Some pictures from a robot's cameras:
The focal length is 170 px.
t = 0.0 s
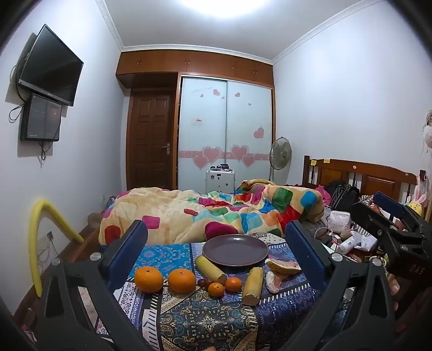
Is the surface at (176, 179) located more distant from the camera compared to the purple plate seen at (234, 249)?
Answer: Yes
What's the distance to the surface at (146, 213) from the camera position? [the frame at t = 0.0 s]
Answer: ~0.78 m
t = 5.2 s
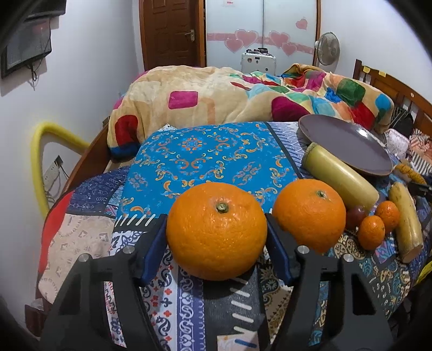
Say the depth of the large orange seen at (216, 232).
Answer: ~0.08 m
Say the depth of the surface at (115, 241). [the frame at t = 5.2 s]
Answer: ~0.12 m
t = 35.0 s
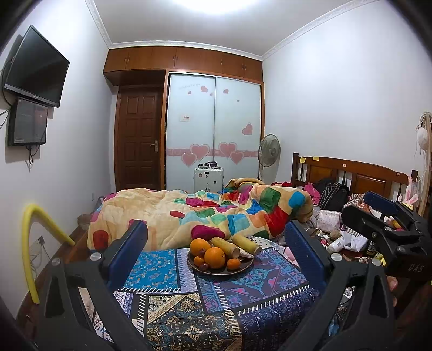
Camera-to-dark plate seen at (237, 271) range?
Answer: ~0.38 m
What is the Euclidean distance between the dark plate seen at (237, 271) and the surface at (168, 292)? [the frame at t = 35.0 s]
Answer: ~0.19 m
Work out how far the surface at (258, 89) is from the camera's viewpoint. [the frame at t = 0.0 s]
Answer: ~2.37 m
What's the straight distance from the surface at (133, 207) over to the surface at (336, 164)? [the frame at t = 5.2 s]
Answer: ~0.22 m
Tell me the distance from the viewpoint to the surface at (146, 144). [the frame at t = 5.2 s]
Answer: ~0.25 m
